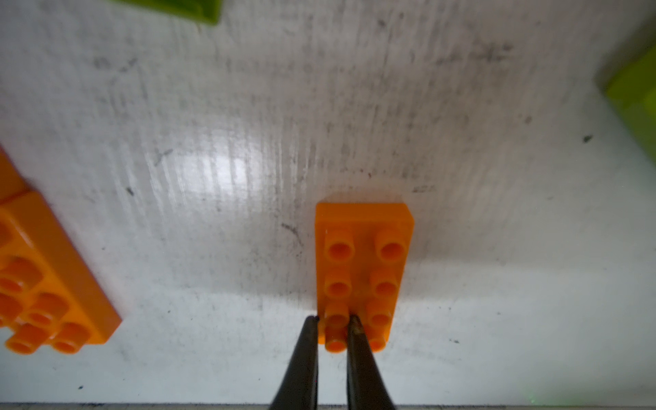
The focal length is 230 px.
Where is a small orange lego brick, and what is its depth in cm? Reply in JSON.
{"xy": [363, 234], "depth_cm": 7.5}
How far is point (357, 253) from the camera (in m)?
0.08
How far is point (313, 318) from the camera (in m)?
0.09
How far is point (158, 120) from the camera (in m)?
0.07
